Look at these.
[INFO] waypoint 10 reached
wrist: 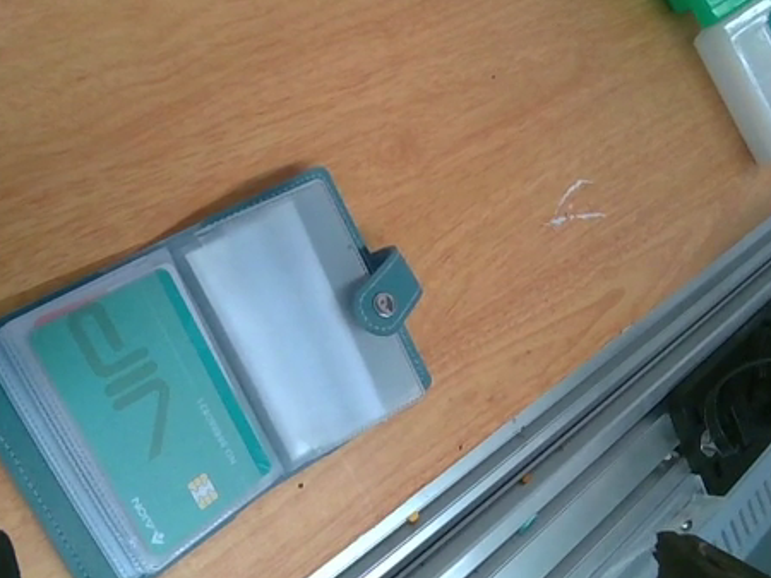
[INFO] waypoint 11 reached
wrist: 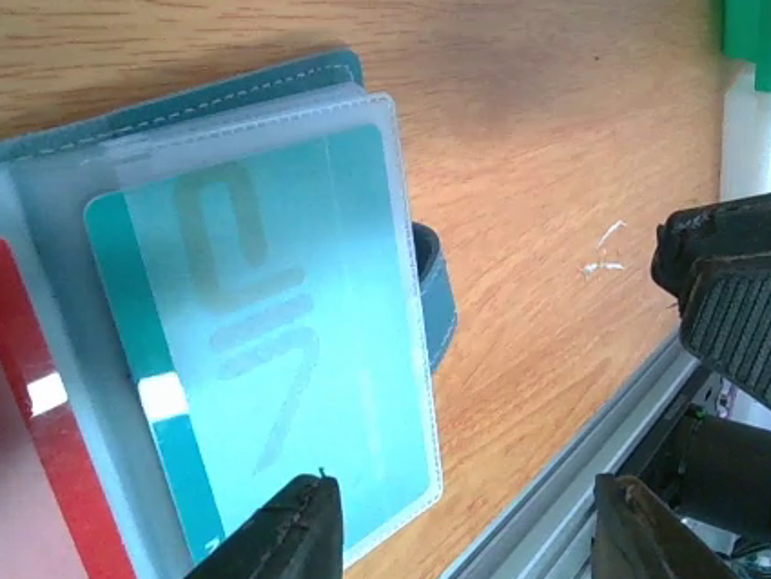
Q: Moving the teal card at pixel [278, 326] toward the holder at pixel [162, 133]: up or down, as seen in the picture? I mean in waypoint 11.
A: up
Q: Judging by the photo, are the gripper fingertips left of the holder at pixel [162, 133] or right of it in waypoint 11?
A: right
